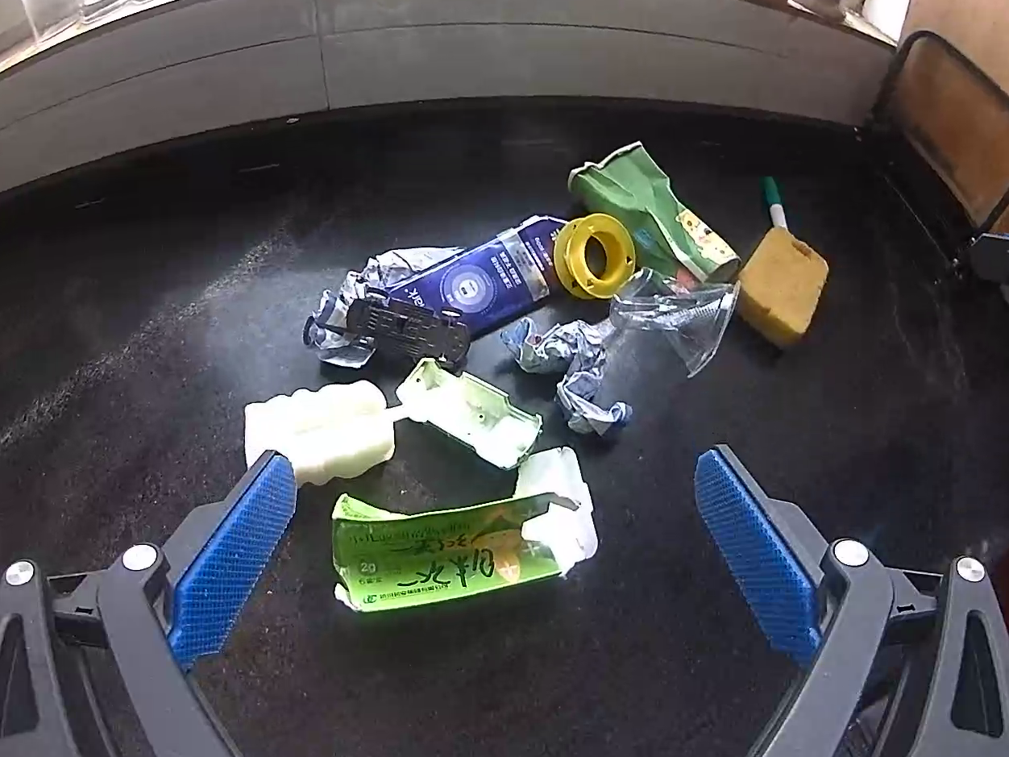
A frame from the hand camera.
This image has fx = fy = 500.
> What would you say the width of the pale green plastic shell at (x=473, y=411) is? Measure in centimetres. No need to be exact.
4 cm
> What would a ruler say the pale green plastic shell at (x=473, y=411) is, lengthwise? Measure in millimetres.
78 mm
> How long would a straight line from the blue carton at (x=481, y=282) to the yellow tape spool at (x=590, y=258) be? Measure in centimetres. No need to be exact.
8 cm
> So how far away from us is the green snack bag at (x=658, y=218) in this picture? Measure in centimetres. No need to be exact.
34 cm
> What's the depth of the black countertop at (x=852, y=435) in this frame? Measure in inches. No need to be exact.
11 in
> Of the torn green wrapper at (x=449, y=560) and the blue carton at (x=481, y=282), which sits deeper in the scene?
the blue carton
